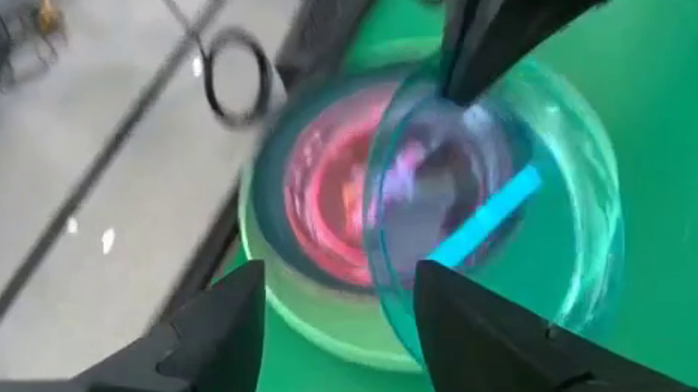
> How far are the fingers' ends from the pink plate at x=332, y=186 (cm)? Number only.
25.2
